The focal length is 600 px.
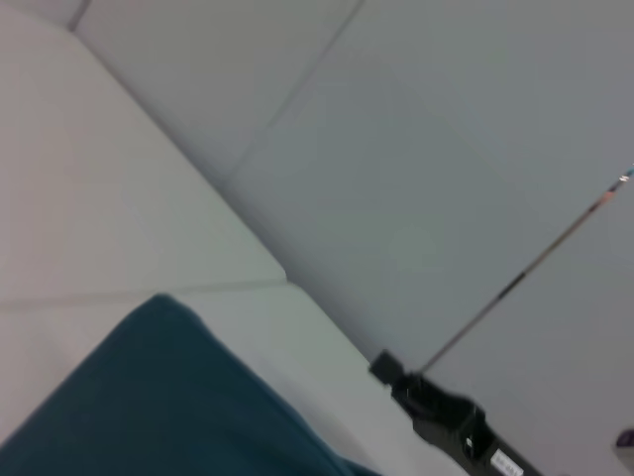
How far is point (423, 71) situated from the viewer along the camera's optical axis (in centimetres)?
75.8

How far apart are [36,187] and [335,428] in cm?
36.3

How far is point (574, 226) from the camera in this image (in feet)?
2.243

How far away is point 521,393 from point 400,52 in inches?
17.35

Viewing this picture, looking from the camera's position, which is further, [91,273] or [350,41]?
[350,41]

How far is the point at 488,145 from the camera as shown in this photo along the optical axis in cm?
72.4

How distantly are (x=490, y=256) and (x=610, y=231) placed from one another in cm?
12.9

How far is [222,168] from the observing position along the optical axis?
0.888 meters

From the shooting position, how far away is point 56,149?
2.147 ft

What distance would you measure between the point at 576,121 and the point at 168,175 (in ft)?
1.644

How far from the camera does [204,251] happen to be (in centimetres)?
69.8

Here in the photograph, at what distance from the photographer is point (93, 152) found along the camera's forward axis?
2.319ft

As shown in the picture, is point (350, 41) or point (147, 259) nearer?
point (147, 259)

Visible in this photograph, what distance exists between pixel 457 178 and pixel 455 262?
4.06 inches

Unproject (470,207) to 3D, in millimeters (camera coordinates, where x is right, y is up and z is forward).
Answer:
(193, 42, 733)

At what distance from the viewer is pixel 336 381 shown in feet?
2.161

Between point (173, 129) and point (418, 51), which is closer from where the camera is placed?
point (418, 51)

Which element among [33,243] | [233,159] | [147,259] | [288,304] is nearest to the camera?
[33,243]

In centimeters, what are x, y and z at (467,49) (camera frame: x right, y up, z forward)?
(18.9, 23.4, 73.5)

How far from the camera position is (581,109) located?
2.231 feet

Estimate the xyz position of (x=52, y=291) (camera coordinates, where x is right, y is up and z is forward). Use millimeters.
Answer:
(-199, -37, 468)

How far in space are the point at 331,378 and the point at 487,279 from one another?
0.225 meters

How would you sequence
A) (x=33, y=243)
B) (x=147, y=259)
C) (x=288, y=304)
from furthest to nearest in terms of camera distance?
(x=288, y=304)
(x=147, y=259)
(x=33, y=243)
